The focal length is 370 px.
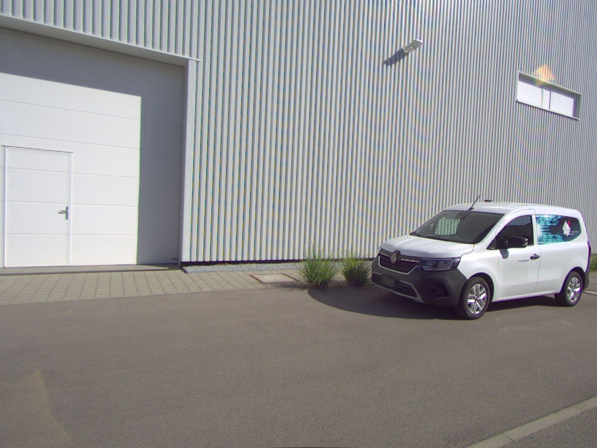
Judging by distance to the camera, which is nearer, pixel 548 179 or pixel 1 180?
pixel 1 180

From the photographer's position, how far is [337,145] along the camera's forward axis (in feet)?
32.1

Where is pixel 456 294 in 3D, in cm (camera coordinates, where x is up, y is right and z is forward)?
(-98, 231, 527)

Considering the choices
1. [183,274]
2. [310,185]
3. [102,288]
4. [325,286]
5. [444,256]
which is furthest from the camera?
[310,185]

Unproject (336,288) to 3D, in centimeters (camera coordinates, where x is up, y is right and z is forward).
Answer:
(-119, 74, 698)

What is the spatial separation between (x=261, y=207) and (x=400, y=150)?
466 cm

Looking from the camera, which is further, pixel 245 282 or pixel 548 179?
pixel 548 179

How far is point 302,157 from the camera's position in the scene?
933cm

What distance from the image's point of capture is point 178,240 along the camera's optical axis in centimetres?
838

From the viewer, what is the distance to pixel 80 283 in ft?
20.5

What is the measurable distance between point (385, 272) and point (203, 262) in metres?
4.46

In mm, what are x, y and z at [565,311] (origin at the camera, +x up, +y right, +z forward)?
(-1435, 4577, 6099)

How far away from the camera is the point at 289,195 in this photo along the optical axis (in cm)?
925

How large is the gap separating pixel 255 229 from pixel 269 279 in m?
1.85

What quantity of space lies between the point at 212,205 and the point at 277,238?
177cm

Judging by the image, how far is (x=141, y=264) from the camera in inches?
329

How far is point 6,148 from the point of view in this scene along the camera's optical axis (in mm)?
7271

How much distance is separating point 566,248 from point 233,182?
6881 millimetres

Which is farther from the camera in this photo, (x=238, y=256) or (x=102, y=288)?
(x=238, y=256)

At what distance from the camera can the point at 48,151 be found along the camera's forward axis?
7.56 meters

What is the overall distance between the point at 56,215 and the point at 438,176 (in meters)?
10.2

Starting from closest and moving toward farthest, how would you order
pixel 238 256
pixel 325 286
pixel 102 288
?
1. pixel 102 288
2. pixel 325 286
3. pixel 238 256

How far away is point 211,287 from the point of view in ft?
21.1
